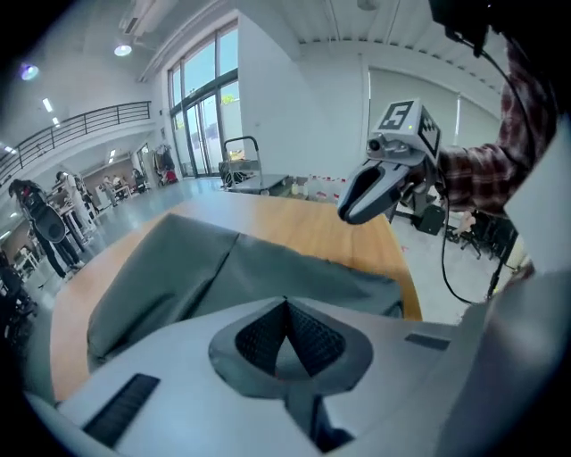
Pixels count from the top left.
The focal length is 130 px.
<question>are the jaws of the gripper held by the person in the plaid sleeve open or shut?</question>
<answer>they look slightly open, with a gap between them.</answer>
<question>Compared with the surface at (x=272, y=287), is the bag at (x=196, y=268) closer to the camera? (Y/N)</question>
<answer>N</answer>
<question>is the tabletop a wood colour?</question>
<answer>yes, it is</answer>
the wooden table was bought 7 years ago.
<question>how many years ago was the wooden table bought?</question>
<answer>7 years ago</answer>
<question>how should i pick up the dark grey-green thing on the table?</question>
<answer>pinch a loose fold or edge of it and lift slowly, since it looks soft and floppy.</answer>
